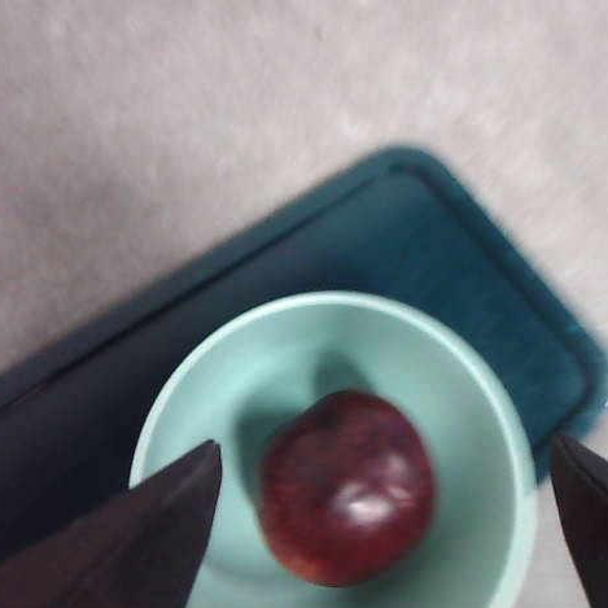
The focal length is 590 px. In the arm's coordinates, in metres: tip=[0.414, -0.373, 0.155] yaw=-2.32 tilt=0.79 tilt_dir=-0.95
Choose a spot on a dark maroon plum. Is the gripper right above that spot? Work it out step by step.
Dark maroon plum: pixel (348, 486)
Spot straight below the gripper: (350, 489)
Offset right in the image: about -0.001 m
Offset up in the image: about 0.001 m
Image right, in the arm's axes = (cos(yaw), sin(yaw)) = (cos(-2.32), sin(-2.32)) = (-0.681, -0.732)
Image up, in the arm's axes = (-sin(yaw), cos(yaw)) = (0.732, -0.681)
Move = offset right * image right + offset up * image up = -0.001 * (-0.681, -0.732) + 0.001 * (0.732, -0.681) = (0.001, 0.000) m
New position = tip + move = (0.414, -0.373) + (0.001, 0.000) = (0.415, -0.373) m
Length of the move = sqrt(0.001^2 + 0.000^2) = 0.001 m
Lined up (within 0.02 m)? 0.001 < 0.02, so yes
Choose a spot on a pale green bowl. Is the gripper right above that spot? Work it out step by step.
Pale green bowl: pixel (305, 346)
Spot straight below the gripper: (350, 489)
Offset right in the image: about -0.015 m
Offset up in the image: about 0.054 m
Image right, in the arm's axes = (cos(yaw), sin(yaw)) = (cos(-2.32), sin(-2.32)) = (-0.681, -0.732)
Image up, in the arm's axes = (-sin(yaw), cos(yaw)) = (0.732, -0.681)
Move = offset right * image right + offset up * image up = -0.015 * (-0.681, -0.732) + 0.054 * (0.732, -0.681) = (0.050, -0.026) m
New position = tip + move = (0.414, -0.373) + (0.050, -0.026) = (0.464, -0.399) m
Length of the move = sqrt(0.050^2 + (-0.026)^2) = 0.056 m
Lined up (within 0.02 m)? 0.056 >= 0.02, so no
